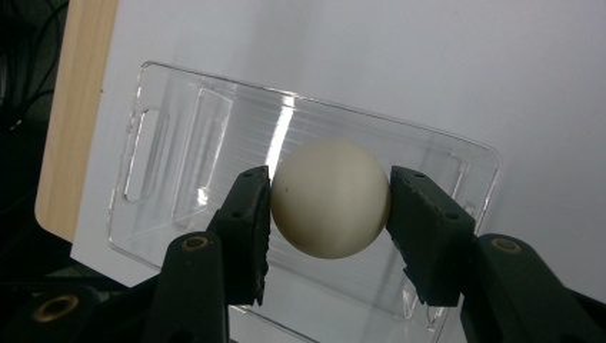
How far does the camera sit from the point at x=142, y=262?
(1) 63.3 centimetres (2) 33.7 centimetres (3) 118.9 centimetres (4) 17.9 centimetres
2
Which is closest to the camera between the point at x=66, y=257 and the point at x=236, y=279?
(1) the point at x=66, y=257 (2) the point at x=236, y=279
2
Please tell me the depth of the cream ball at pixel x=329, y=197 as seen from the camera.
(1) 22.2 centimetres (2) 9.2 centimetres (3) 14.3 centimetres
2
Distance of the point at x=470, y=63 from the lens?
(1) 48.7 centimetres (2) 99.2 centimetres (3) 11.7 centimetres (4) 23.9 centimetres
4
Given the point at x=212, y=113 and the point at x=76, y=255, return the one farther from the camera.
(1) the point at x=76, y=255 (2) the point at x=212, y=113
1
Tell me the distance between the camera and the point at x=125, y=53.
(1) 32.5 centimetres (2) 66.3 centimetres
1
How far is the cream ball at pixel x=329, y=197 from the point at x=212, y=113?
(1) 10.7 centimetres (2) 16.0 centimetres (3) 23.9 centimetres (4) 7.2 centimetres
3
